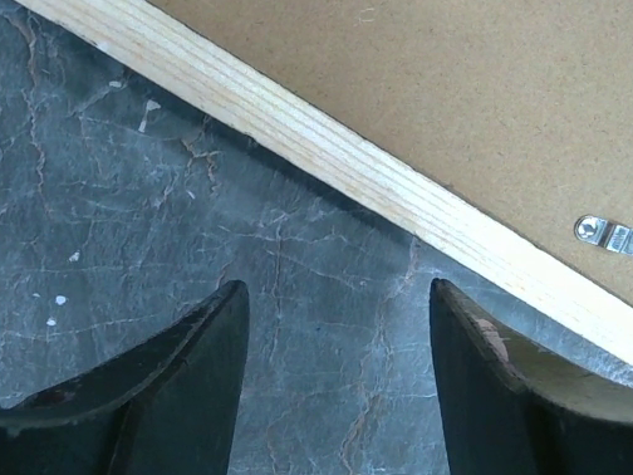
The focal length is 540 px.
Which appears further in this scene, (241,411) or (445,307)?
(241,411)

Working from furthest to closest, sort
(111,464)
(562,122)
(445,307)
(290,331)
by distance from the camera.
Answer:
(290,331) > (562,122) > (445,307) > (111,464)

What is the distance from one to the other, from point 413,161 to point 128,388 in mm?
94

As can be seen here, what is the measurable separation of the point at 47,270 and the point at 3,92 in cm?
4.8

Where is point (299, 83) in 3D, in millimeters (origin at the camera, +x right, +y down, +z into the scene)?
(-4, -39, 137)

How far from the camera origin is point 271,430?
17.6cm

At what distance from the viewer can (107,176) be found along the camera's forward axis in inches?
5.86

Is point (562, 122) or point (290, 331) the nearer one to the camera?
point (562, 122)

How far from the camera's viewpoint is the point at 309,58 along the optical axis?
135 mm

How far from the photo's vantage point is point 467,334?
0.102 m

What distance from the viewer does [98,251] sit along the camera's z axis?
0.506ft

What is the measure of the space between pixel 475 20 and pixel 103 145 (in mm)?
103

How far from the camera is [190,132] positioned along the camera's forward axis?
0.486 feet

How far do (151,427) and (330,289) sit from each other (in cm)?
9.4

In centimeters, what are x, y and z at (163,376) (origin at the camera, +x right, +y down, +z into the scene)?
(-2.4, 2.1, 8.6)

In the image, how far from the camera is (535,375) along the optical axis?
82mm

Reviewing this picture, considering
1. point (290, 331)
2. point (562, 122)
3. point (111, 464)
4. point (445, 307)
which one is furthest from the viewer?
point (290, 331)

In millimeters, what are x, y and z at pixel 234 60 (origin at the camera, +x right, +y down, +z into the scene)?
(-19, -41, 125)

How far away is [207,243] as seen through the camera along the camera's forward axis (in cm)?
15.7

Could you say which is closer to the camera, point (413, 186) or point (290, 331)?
point (413, 186)

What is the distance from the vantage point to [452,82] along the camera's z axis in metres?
0.140

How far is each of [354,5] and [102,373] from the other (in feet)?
0.330

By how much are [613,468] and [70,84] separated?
5.63 inches
